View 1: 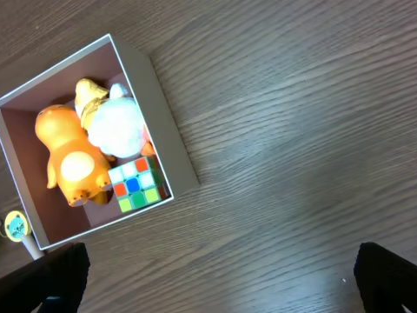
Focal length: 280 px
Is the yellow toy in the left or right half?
Left

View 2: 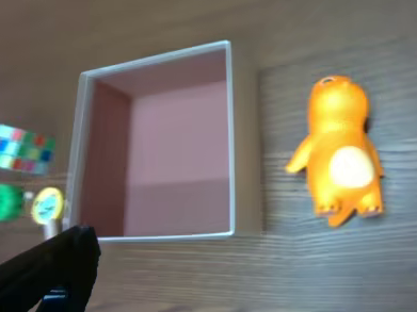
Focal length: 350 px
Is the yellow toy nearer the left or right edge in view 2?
Right

